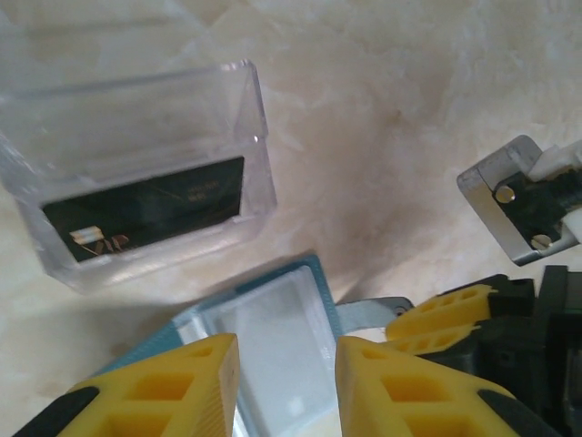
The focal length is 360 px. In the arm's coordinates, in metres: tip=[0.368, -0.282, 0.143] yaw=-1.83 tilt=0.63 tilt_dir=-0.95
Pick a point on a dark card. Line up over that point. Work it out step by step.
Dark card: at (138, 214)
Spot straight below the gripper: (196, 282)
Offset right in the image ≈ -0.034 m
Offset up in the image ≈ 0.038 m
Image right, in the arm's axes = (cos(yaw), sin(yaw)) = (cos(-1.83), sin(-1.83)) = (-0.256, -0.967)
Image up, in the arm's axes = (-sin(yaw), cos(yaw)) = (0.967, -0.256)
Move = offset right × image right + offset up × image up = -0.034 × (-0.256, -0.967) + 0.038 × (0.967, -0.256) = (0.045, 0.023) m
Target = tip + move = (0.368, -0.282) + (0.045, 0.023) = (0.413, -0.259) m
Length of the move = √(0.045² + 0.023²) = 0.051 m
Lined up to begin with (within 0.02 m)? 0.051 ≥ 0.02, so no
